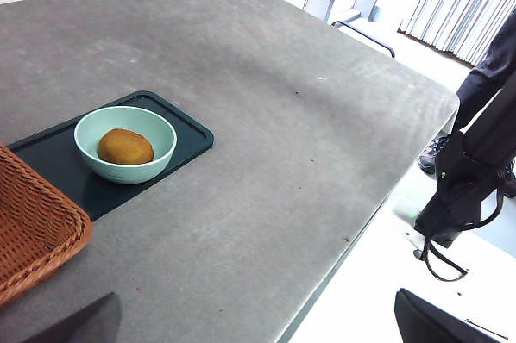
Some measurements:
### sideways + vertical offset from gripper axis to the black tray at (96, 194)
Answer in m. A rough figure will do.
Left by 0.21 m / down by 0.09 m

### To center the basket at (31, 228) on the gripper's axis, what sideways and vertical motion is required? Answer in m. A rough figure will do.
Left by 0.25 m / down by 0.10 m

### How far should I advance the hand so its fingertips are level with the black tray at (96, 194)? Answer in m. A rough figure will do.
0.36 m

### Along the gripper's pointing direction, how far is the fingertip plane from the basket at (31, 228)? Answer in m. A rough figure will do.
0.28 m

